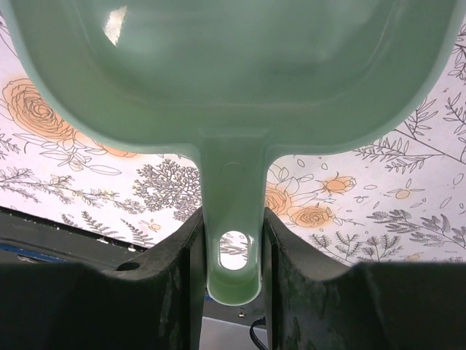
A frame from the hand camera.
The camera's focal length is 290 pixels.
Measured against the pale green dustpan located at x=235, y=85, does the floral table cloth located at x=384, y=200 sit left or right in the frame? Right.
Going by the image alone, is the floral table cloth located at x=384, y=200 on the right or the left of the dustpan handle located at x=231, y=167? Right.
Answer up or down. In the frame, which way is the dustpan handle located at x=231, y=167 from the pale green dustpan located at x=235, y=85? Down.
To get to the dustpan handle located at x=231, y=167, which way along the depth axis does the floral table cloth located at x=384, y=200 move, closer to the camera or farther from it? Closer.
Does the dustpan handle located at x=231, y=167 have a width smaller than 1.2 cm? No.
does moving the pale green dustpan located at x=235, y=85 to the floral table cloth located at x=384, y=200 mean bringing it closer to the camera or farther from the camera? Farther.
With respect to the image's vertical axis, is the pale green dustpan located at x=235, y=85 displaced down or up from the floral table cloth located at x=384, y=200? Up.
